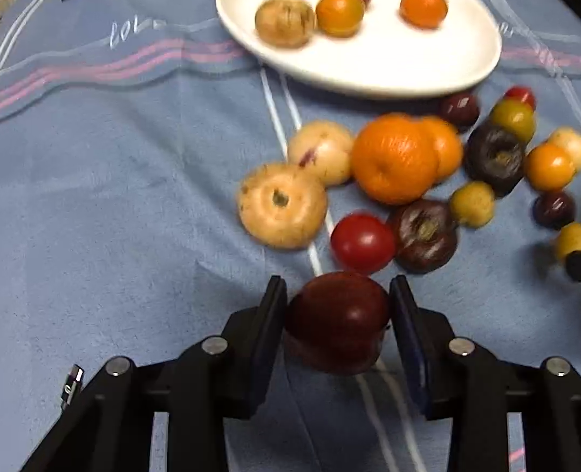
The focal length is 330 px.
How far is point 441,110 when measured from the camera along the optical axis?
0.196 m

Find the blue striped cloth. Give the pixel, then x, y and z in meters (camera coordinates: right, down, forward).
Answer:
(94,180), at (-0.128, -0.031, 0.186)

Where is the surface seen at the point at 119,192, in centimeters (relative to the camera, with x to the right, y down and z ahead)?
(-10.6, -2.4, 18.4)

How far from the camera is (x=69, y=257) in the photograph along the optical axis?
169 millimetres

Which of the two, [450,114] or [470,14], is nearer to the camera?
[450,114]

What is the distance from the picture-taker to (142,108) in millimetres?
205

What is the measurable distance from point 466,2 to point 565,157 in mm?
197

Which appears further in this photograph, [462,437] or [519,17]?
[519,17]

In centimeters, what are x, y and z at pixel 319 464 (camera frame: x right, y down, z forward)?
(1.0, 11.5, 13.6)

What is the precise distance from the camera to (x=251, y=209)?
0.162 metres

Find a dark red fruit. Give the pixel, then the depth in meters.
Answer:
(336, 320), 0.105 meters

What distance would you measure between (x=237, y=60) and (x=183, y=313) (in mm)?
185

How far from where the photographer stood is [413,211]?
0.166 metres

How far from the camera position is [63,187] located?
183 millimetres

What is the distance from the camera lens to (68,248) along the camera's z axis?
17.1 cm

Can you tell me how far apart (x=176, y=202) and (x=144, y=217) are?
0.021 meters

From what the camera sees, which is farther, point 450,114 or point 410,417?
point 450,114

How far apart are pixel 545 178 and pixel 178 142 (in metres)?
0.250

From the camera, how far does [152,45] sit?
0.733 feet
